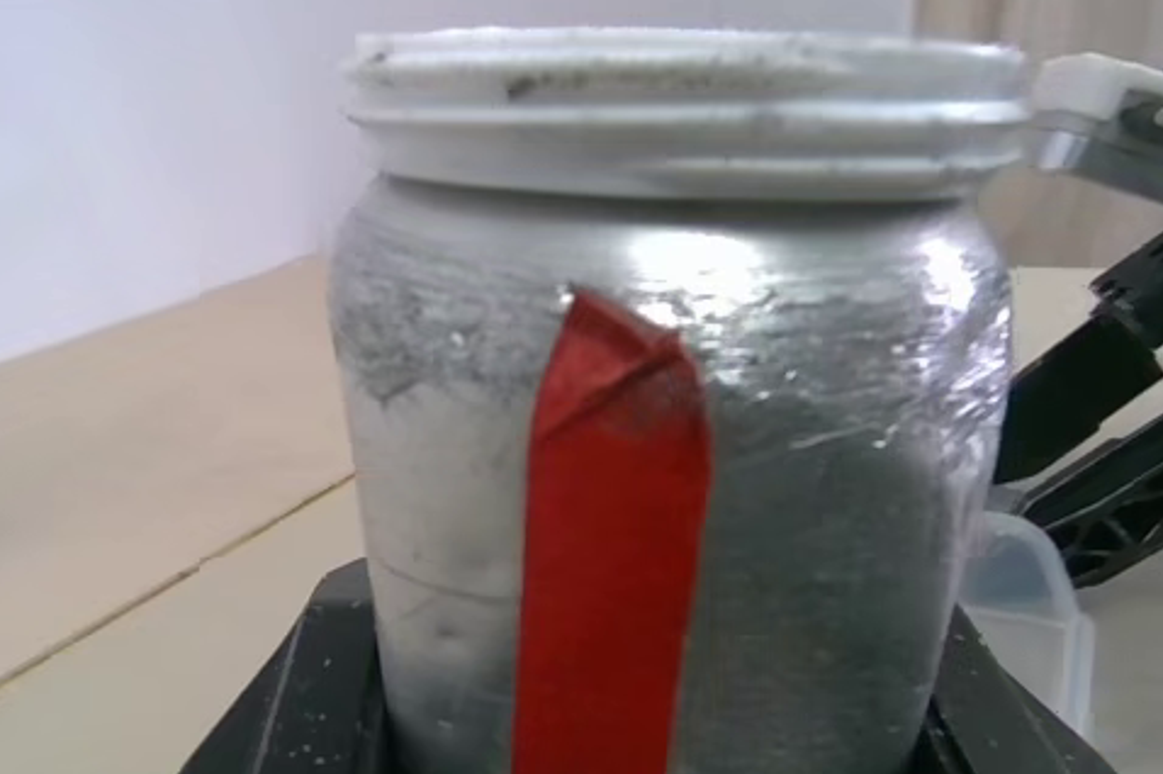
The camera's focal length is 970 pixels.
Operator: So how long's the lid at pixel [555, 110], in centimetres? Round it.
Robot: Around 4 cm.
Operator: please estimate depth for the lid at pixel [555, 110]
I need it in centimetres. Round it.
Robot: Around 5 cm.
